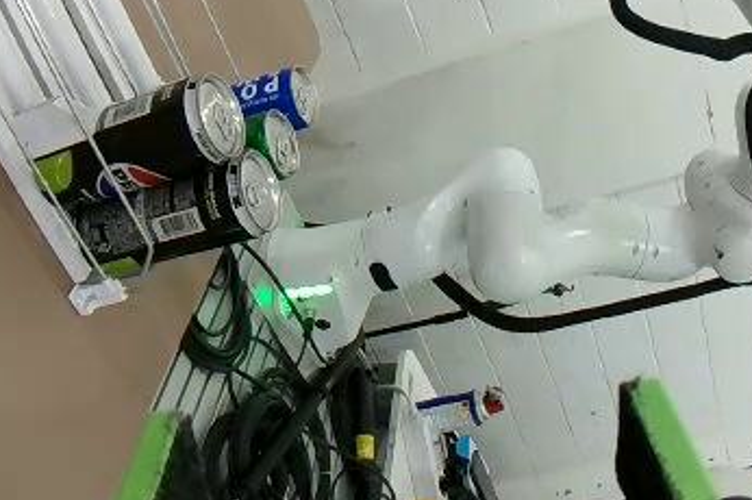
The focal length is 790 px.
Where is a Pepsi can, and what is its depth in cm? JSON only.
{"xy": [157, 135], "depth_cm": 43.9}
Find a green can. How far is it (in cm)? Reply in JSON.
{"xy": [272, 138], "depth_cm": 54.2}
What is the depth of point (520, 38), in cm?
203.8
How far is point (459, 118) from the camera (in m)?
2.13
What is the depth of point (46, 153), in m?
0.46
